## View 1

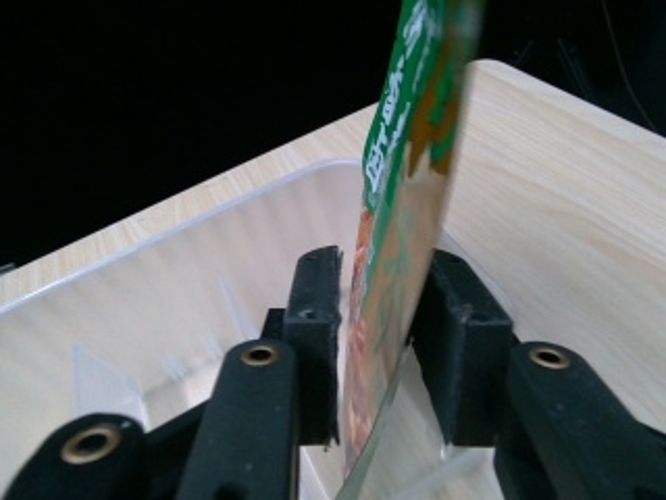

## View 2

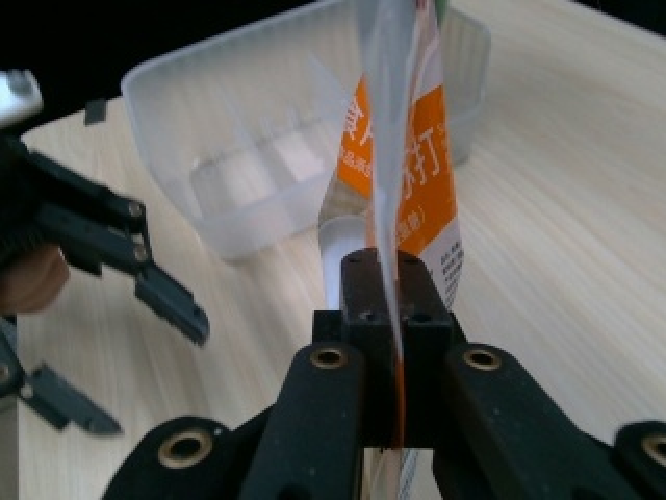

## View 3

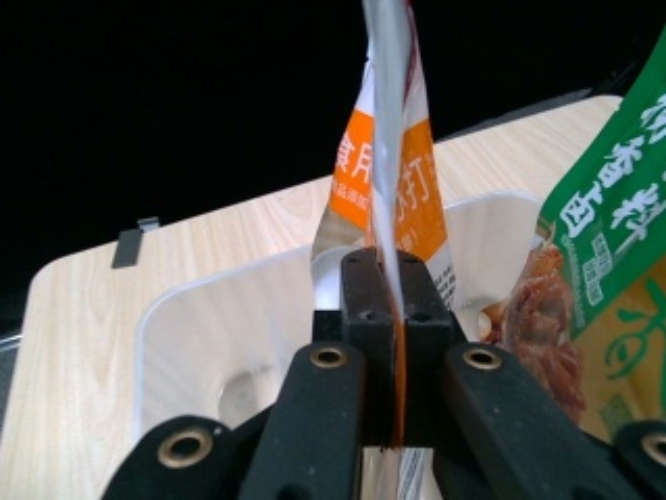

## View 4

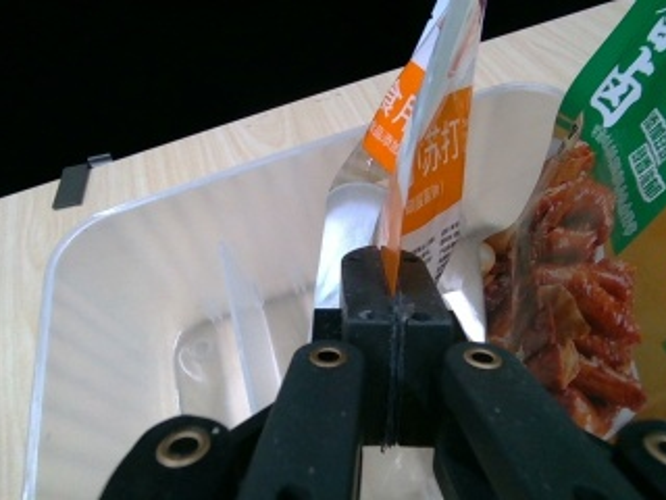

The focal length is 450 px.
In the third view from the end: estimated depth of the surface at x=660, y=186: 31.0 centimeters
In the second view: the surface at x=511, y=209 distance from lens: 31.7 centimeters
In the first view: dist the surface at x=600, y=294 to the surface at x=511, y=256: 5.4 centimeters
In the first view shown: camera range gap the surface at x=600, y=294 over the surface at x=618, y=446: 20.4 centimeters
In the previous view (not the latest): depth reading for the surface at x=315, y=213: 40.8 centimeters
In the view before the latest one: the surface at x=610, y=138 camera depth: 21.0 centimeters
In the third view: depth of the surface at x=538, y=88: 110.8 centimeters
